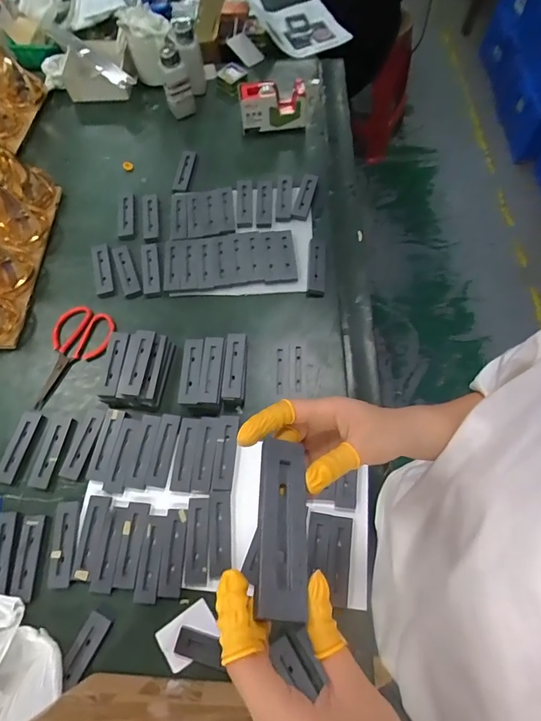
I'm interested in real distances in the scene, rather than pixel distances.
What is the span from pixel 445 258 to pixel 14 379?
1.511m

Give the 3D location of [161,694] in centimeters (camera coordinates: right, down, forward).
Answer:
(-12.0, 36.7, 45.1)

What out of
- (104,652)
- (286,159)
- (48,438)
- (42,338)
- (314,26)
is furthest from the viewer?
(314,26)

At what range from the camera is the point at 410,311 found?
1522 millimetres

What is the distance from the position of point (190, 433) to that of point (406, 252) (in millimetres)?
1283

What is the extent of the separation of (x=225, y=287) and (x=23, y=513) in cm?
46.6

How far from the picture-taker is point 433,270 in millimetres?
1580

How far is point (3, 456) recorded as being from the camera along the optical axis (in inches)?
24.63

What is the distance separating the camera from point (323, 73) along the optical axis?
0.880 metres

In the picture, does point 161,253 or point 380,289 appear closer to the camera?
point 161,253

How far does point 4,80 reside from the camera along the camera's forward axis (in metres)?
0.883

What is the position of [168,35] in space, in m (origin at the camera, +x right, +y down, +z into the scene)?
(-0.200, -0.640, 0.805)

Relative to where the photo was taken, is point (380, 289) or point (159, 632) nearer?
point (159, 632)

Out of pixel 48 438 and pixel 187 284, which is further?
pixel 187 284

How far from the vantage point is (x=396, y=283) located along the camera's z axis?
60.55 inches

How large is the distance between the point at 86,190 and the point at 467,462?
0.828 m

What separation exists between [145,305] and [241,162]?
361 mm

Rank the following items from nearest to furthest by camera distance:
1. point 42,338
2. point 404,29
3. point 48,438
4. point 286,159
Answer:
point 48,438 < point 42,338 < point 286,159 < point 404,29

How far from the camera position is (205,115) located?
0.912m

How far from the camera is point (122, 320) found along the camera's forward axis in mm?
715

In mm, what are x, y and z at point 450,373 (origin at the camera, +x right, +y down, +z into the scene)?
(632, 45, 1434)

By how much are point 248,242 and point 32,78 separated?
63.5 centimetres

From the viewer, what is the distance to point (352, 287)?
74.1 cm
